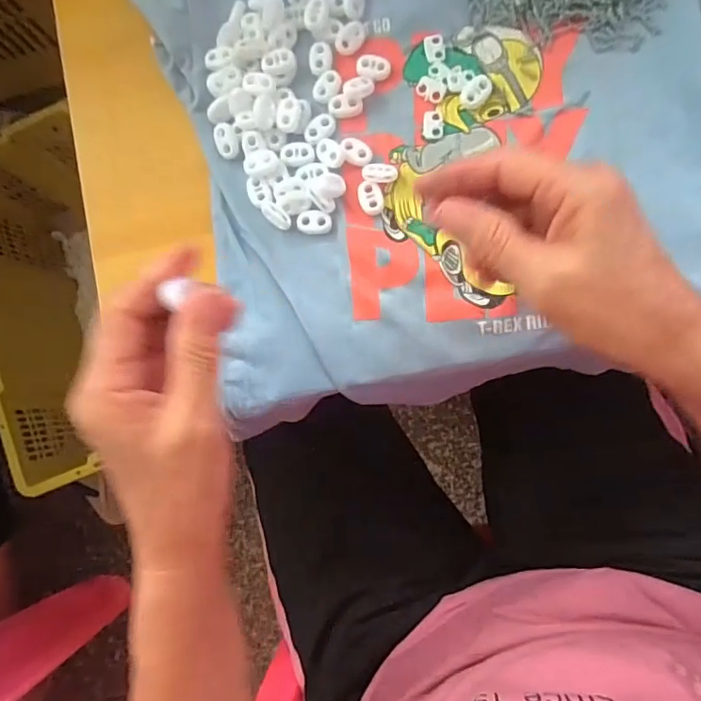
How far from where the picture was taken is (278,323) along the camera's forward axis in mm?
340

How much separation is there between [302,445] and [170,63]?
32.9 cm

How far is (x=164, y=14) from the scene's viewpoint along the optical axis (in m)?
0.347

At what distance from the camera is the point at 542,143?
1.091 feet

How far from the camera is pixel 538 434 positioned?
494 millimetres

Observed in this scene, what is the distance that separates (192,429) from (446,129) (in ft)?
0.808

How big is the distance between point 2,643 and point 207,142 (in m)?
0.650

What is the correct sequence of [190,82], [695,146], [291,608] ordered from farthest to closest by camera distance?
[291,608] > [190,82] > [695,146]

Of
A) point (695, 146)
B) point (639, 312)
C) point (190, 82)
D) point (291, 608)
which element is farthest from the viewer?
point (291, 608)

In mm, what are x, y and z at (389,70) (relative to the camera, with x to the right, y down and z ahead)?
(26, -184, 345)

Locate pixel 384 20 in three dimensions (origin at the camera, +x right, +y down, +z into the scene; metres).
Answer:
(0.023, -0.219, 0.349)

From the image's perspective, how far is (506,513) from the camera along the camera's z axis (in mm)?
494

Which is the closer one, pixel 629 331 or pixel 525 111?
pixel 629 331

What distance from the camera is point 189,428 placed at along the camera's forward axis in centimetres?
22.9

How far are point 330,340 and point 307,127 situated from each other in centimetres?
14.2

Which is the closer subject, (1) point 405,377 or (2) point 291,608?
(1) point 405,377

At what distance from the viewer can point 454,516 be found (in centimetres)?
50.6

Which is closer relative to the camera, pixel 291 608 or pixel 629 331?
pixel 629 331

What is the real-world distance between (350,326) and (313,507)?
231 mm

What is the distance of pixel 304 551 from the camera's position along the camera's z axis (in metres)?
0.482

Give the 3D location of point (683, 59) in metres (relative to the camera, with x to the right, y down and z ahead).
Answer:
(0.203, -0.177, 0.321)

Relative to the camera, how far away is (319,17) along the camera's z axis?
34.5cm

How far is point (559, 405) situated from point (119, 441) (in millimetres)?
391
